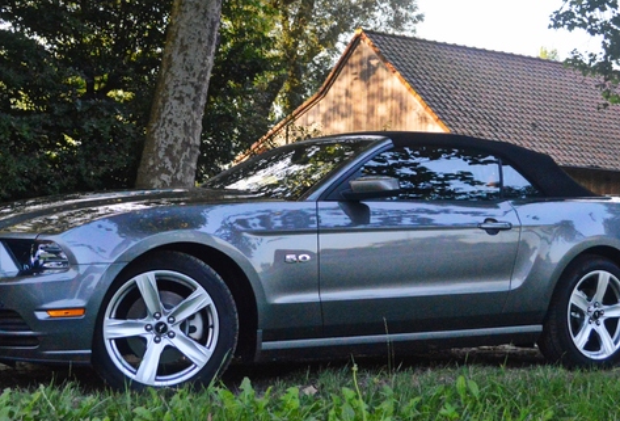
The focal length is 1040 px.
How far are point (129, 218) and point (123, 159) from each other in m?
9.36

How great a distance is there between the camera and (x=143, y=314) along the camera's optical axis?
5.38m

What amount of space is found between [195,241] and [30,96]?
31.5 feet

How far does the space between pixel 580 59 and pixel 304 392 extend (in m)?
11.6

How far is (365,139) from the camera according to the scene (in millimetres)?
6611

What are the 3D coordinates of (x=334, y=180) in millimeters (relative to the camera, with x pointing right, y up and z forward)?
(145, 176, 6072)

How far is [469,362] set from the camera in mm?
7441

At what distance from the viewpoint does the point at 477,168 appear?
680cm

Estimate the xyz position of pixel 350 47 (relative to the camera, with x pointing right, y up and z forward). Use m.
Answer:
(1.25, 5.02, 32.10)

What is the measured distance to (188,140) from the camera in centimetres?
1220

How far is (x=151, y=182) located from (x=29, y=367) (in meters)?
5.58

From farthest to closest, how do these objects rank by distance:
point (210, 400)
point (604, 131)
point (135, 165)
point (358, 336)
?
1. point (604, 131)
2. point (135, 165)
3. point (358, 336)
4. point (210, 400)

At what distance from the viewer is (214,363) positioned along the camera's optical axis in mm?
5437

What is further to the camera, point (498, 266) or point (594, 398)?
point (498, 266)

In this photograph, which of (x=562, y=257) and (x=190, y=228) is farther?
(x=562, y=257)

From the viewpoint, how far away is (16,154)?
13.9m

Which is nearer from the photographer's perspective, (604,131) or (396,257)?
(396,257)

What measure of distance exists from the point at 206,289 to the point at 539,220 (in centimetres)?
245

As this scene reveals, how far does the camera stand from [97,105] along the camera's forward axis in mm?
14408

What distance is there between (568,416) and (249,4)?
44.1ft

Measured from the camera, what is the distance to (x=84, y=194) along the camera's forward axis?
609cm

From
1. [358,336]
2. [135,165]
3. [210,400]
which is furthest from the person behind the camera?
[135,165]

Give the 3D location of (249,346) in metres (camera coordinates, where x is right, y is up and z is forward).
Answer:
(-0.33, -0.75, 5.70)
